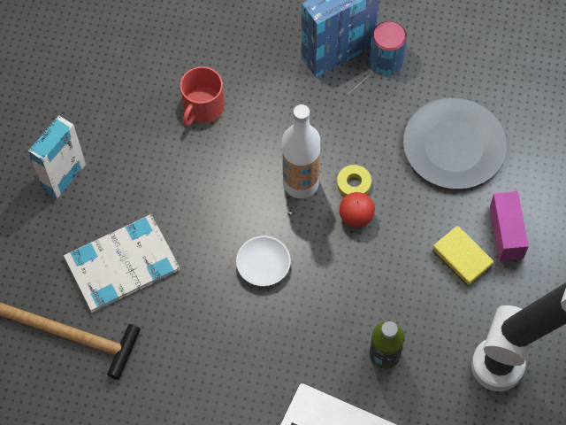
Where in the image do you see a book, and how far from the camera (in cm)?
[121,263], 270.9 cm

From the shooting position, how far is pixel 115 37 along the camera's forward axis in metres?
2.96

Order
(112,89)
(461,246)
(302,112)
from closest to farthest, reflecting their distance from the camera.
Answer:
(302,112)
(461,246)
(112,89)

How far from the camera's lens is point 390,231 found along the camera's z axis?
2.75 m

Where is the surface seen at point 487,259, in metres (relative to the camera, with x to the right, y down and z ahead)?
(0.416, 0.096, 2.693)

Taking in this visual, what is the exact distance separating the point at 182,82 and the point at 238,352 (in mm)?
596

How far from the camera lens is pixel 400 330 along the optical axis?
253.9 cm

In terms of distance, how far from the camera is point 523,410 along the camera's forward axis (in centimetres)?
258.4

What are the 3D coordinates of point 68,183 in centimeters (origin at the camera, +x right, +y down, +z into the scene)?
(-45.3, -6.1, 279.7)

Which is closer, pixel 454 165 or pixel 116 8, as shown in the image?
pixel 454 165

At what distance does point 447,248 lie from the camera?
8.873 ft

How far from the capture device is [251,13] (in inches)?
117.44

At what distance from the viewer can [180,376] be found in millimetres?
2619

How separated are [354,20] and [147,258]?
663mm

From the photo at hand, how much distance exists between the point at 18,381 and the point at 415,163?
932mm

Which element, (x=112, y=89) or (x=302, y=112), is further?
(x=112, y=89)

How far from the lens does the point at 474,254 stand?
8.852ft

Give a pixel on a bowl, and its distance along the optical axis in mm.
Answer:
[263,260], 2720 mm

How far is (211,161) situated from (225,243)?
0.20m
